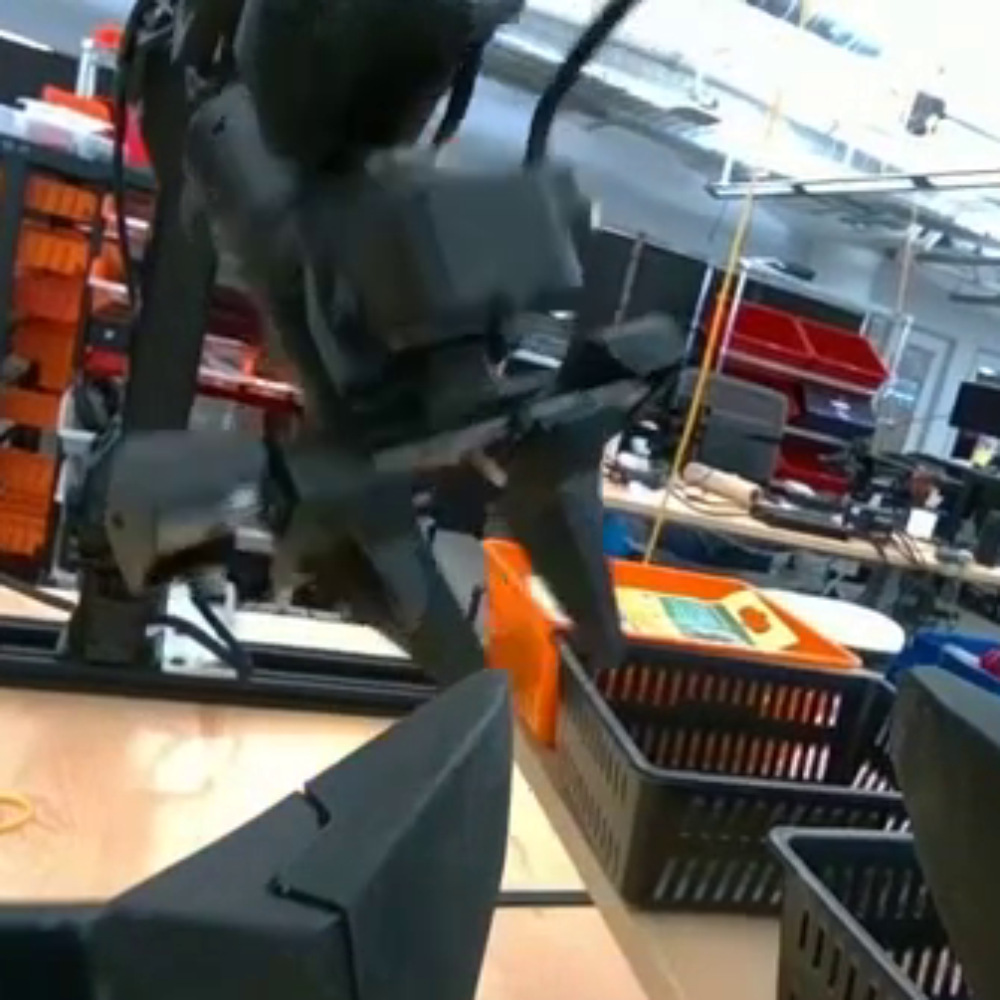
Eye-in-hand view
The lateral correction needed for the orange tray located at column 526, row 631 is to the left.
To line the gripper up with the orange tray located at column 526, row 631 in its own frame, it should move 4.6 cm left and 11.9 cm down.
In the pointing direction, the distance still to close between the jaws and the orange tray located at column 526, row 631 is 27.0 cm.
